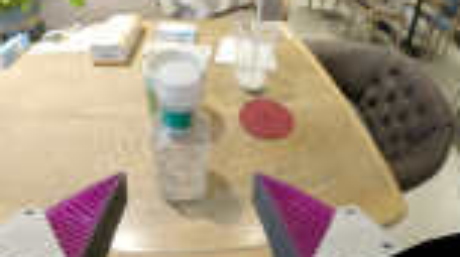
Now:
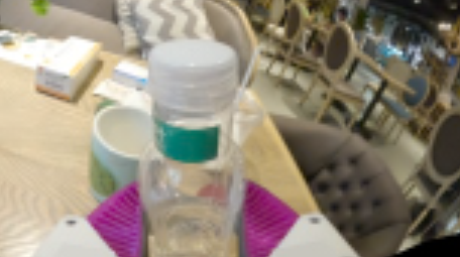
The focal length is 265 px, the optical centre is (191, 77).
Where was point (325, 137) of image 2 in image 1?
[365, 54]
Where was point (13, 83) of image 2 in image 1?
[73, 65]
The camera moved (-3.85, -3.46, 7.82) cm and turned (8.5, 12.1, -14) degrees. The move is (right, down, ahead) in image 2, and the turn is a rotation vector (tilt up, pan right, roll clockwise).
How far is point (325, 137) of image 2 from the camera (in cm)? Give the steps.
Match in image 1: (365, 54)
Lens distortion: too large to triangulate
Depth ≈ 80.5 cm
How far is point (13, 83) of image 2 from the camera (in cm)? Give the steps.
Match in image 1: (73, 65)
Lens distortion: too large to triangulate
Depth ≈ 39.5 cm
